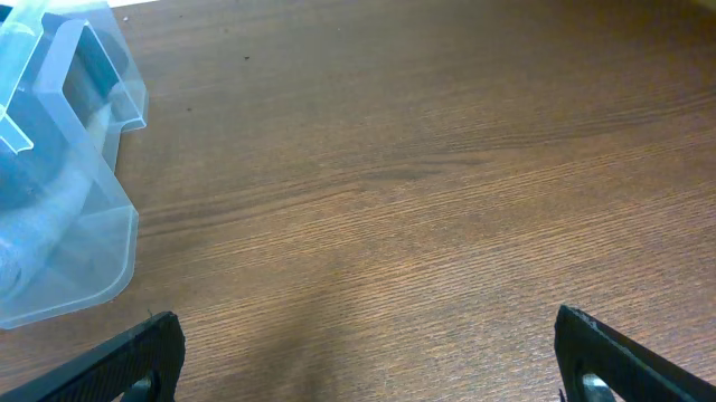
Q1. How far is it from the fingertips to the container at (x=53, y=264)? (Unit: inches) Just the number.
A1. 9.4

